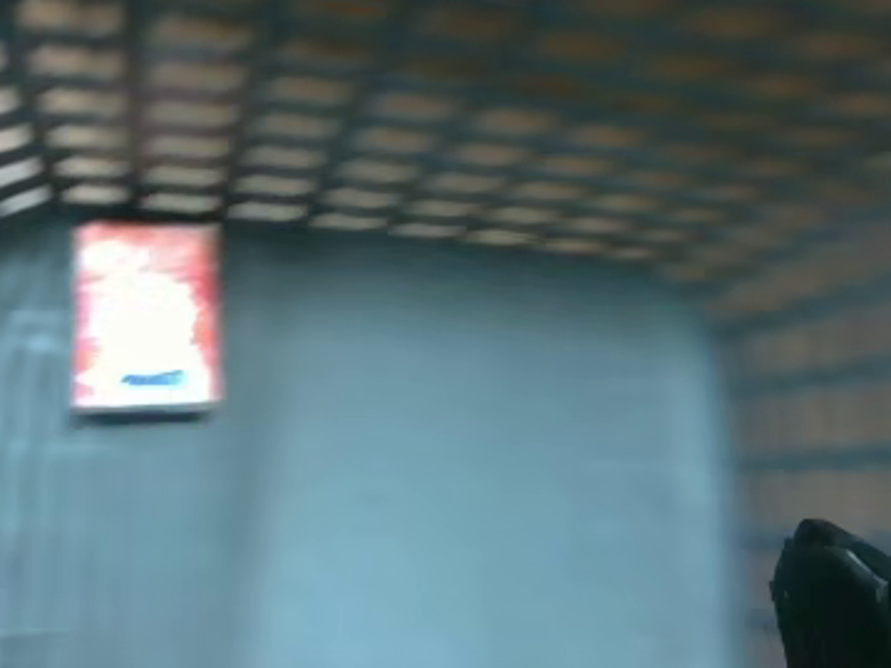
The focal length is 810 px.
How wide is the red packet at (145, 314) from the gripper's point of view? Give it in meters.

0.054 meters

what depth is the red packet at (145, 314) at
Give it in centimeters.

31.1 centimeters

